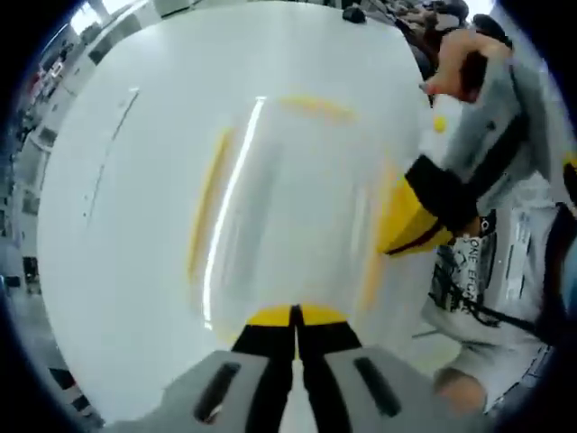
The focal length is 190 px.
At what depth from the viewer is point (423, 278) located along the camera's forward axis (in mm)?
203

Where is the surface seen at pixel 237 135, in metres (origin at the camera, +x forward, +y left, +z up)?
(0.215, 0.068, 0.100)

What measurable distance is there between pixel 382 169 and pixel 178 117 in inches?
11.61

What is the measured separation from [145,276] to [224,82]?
0.304m

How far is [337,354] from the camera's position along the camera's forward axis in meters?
0.052

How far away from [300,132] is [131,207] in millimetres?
259

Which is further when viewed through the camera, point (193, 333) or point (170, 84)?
point (170, 84)

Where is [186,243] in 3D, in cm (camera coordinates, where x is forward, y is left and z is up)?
(19.9, 12.6, -3.2)

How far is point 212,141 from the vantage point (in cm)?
21.4

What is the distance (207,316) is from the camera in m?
0.189

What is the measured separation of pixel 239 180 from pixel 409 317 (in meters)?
0.283

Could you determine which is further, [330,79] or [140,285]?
[330,79]

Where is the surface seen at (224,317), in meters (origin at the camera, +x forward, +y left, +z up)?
(0.190, 0.079, -0.119)

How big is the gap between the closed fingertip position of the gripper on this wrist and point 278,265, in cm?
7.6

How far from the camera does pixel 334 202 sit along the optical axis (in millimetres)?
209

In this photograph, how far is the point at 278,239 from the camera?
203 mm

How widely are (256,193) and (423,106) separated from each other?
32.0 centimetres

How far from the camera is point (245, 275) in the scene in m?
0.197

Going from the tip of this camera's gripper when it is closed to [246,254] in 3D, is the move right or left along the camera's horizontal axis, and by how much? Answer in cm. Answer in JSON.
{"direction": "left", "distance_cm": 4.7}

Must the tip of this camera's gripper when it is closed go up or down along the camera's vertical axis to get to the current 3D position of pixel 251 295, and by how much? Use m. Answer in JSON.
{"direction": "down", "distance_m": 0.037}

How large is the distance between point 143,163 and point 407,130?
395 mm

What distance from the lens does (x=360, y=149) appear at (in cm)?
21.8

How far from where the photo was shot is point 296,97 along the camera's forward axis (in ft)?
0.735

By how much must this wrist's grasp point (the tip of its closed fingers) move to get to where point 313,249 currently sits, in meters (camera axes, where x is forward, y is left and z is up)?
(0.078, -0.025, 0.015)
